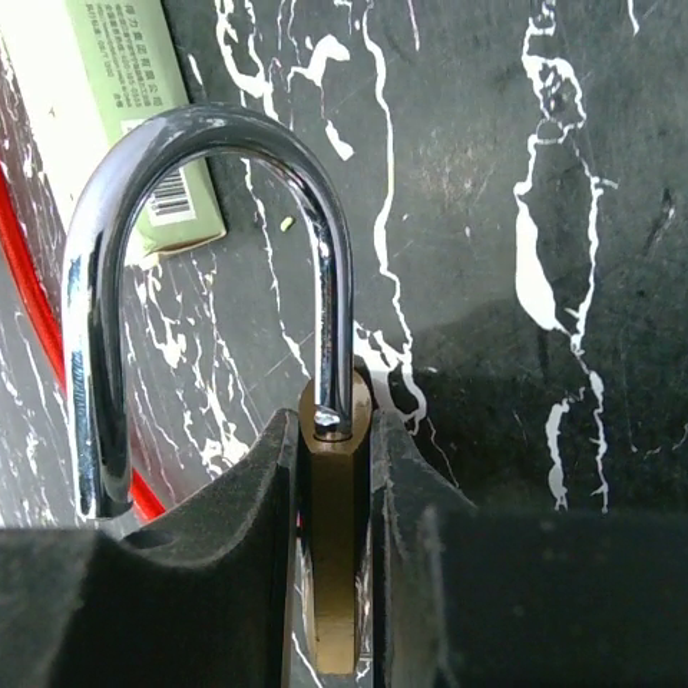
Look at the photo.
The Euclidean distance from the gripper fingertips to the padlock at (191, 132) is 3.0 inches.
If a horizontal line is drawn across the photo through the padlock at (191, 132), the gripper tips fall below it.
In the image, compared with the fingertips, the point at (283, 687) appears lower.
